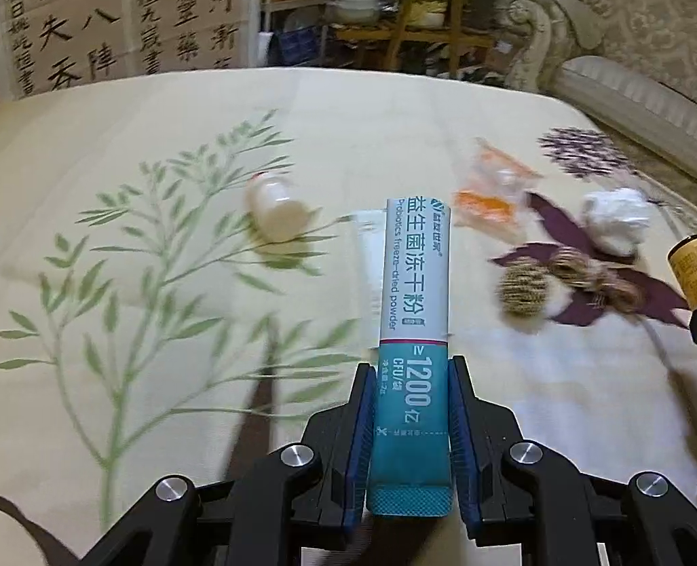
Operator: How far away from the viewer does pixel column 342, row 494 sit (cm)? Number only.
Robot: 7.2
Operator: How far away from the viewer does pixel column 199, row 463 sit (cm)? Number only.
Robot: 13.1
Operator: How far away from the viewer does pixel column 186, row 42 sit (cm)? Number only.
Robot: 80.7
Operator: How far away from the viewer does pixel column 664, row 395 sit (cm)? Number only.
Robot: 15.3
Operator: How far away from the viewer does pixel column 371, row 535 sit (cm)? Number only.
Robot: 11.8
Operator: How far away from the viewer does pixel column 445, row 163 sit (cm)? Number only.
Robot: 27.4
